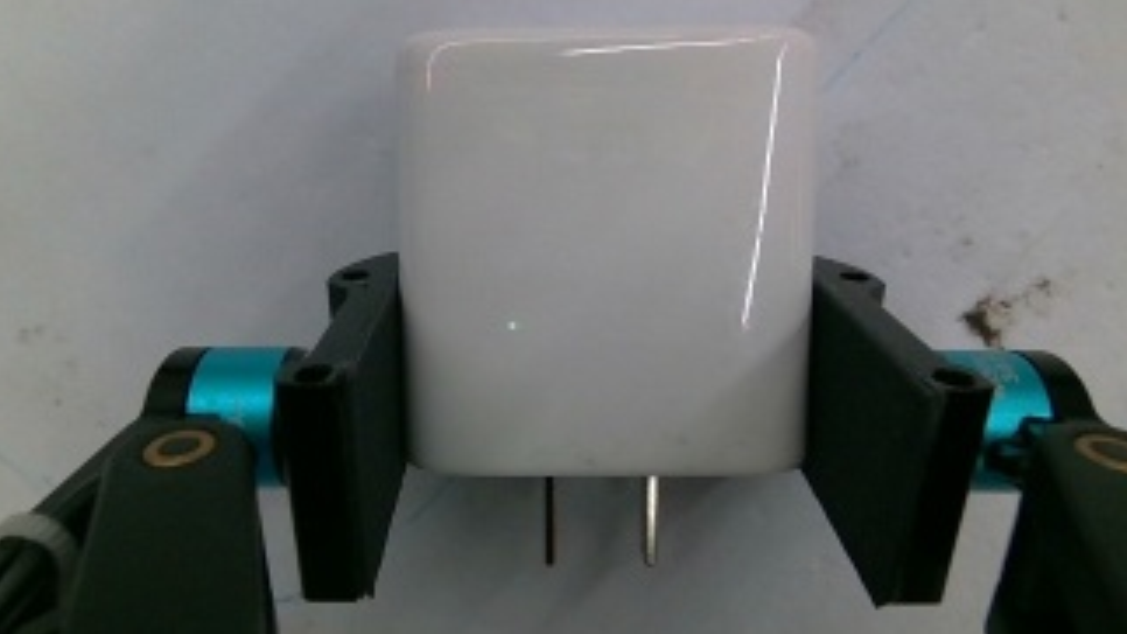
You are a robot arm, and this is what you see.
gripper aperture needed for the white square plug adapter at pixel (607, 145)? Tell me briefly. The white square plug adapter at pixel (607, 145) is roughly 4 cm across.
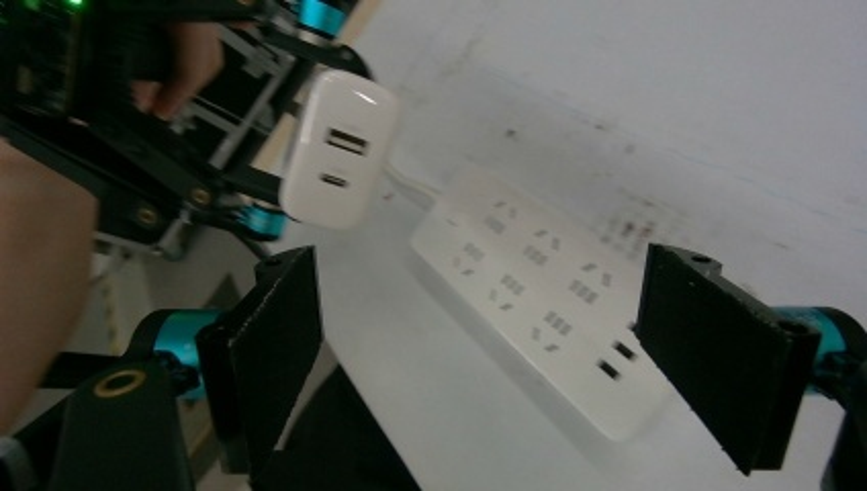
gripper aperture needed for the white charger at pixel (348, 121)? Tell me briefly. The white charger at pixel (348, 121) is roughly 3 cm across.
